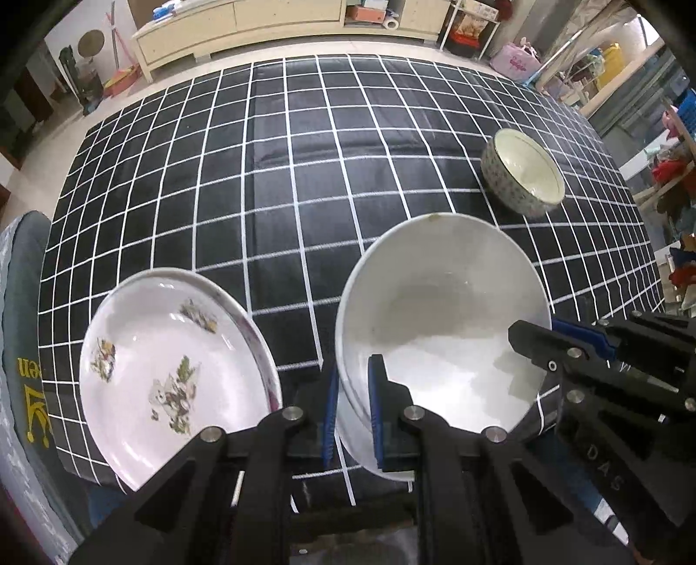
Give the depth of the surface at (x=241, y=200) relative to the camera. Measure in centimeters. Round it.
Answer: Looks like 20 cm.
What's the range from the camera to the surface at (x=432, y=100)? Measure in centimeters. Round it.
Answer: Around 26 cm.
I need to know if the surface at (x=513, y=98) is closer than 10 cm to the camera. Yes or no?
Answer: No.
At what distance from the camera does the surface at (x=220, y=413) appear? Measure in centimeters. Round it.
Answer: 16 cm from the camera.
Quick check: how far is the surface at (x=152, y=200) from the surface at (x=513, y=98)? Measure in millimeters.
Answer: I'd say 536 mm.
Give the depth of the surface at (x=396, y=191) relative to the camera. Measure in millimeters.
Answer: 219 mm or so.
